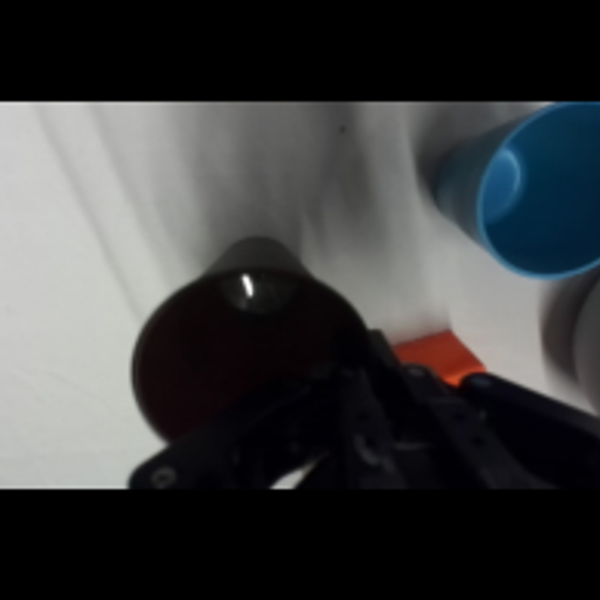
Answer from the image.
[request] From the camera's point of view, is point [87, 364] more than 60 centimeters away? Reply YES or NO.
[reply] NO.
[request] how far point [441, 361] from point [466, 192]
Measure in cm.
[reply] 11.2 centimeters.
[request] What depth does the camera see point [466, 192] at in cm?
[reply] 18.6 centimeters.
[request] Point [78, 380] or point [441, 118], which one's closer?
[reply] Point [441, 118].
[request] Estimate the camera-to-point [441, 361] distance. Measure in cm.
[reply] 24.6 centimeters.
